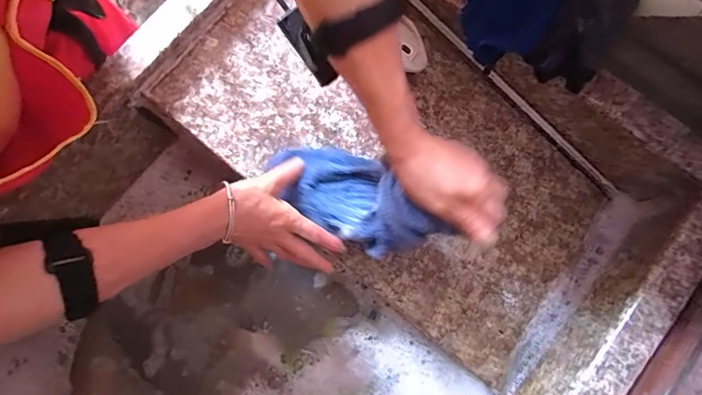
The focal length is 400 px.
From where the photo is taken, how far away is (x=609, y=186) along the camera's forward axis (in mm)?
533

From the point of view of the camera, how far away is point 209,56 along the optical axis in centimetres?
45.2

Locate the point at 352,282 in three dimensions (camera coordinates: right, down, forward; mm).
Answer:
(2, 114, 536)

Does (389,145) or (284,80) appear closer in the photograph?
(389,145)

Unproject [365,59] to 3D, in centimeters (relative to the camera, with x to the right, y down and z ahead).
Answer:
(1.1, -10.3, 29.8)

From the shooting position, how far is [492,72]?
0.505 m

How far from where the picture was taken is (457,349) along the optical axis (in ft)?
1.607

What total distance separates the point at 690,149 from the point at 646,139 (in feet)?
0.124

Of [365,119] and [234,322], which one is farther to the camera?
[234,322]

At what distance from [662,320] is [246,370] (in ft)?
1.522

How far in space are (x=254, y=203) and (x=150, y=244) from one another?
3.92 inches

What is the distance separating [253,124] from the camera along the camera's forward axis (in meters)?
0.459

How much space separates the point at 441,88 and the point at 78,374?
592mm

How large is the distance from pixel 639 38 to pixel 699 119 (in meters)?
0.111

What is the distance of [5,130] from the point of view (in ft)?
0.824

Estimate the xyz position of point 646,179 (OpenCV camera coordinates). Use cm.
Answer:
(35.4, -2.2, 47.6)

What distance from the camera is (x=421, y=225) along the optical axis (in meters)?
0.366

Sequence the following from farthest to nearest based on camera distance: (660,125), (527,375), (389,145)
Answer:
1. (527,375)
2. (660,125)
3. (389,145)

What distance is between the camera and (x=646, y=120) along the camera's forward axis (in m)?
0.413

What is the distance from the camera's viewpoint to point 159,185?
0.557m

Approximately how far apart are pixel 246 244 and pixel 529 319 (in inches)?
14.34

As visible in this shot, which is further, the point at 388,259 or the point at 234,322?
the point at 234,322

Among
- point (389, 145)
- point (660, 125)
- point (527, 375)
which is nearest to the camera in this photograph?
point (389, 145)
